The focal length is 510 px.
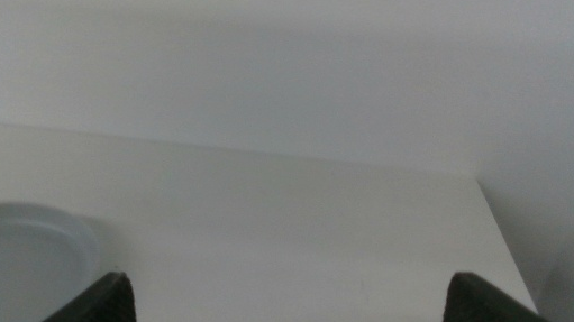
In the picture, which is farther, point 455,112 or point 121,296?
point 455,112

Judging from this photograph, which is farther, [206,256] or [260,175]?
[260,175]

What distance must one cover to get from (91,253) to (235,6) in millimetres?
319

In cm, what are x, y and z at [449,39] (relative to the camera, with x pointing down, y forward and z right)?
(-13.6, 58.6, 18.2)

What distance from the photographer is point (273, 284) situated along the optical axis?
1.405 feet

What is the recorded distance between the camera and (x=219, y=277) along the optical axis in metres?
0.428

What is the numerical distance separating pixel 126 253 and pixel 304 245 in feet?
0.536

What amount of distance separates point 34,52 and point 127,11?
137mm

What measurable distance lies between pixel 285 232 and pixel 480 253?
7.51 inches

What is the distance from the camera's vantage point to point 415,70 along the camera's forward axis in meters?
0.605

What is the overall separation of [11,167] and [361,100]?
403mm

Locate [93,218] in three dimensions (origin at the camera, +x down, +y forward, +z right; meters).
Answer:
(0.055, 0.478, -0.185)

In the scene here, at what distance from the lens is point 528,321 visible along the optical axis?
0.094 metres

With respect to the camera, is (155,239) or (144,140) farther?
(144,140)

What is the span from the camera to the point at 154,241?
0.458 metres

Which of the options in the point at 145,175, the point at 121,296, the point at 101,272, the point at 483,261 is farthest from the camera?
the point at 145,175

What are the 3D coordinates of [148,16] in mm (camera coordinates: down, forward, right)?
(-169, 593, -161)

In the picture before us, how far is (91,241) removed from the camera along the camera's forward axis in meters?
0.433

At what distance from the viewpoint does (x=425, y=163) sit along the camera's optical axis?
0.660 m

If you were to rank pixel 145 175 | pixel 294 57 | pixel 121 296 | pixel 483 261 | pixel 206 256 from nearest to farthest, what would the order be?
pixel 121 296
pixel 206 256
pixel 483 261
pixel 145 175
pixel 294 57

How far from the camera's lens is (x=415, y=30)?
58.4 centimetres

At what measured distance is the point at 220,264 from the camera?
443 millimetres

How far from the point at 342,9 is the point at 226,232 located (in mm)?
282
